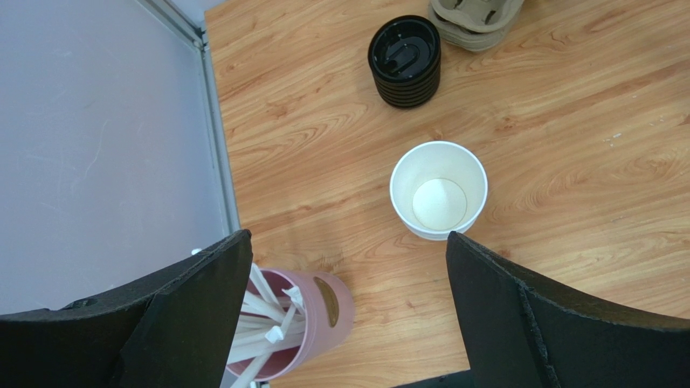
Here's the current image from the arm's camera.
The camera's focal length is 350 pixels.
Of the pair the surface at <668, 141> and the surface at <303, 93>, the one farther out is the surface at <303, 93>.
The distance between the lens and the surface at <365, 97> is 0.532 meters.
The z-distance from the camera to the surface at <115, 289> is 0.082 meters.
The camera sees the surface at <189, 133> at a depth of 0.606 meters.
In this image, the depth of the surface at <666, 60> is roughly 0.424 meters.
